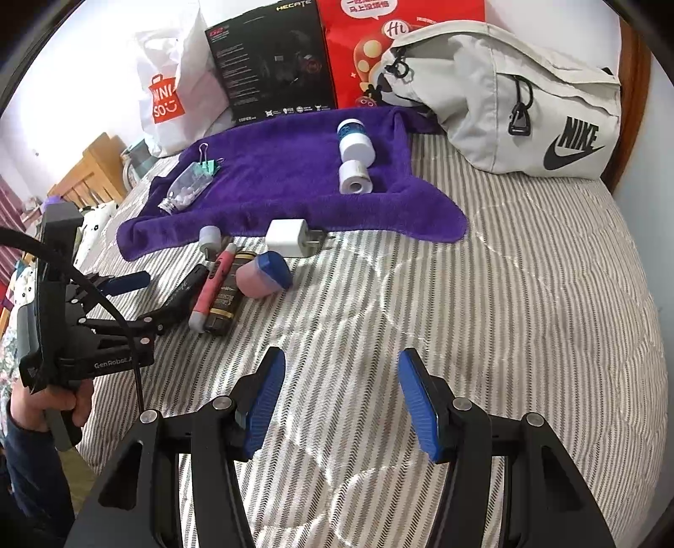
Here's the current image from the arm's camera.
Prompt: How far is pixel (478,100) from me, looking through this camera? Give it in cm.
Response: approximately 18.3 cm

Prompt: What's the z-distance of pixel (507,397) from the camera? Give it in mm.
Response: approximately 134 mm

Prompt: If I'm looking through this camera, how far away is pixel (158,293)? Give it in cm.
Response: approximately 22.5 cm

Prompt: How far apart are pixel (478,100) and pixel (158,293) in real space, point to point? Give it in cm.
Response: approximately 38.7 cm

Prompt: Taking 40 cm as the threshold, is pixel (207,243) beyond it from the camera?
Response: no

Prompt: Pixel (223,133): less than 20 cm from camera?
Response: no

